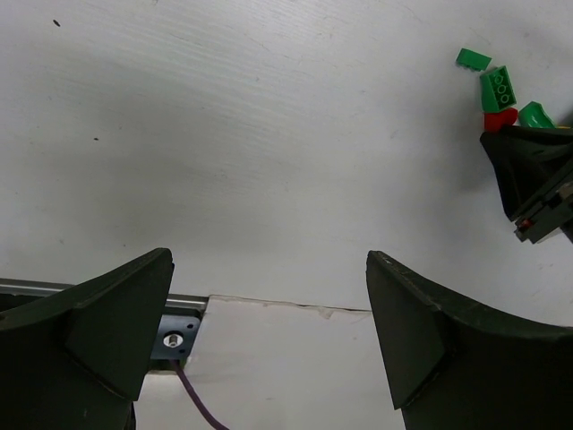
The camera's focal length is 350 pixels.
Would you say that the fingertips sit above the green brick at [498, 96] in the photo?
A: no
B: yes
A
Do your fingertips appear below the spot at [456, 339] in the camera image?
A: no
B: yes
A
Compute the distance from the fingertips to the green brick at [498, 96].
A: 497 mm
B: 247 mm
B
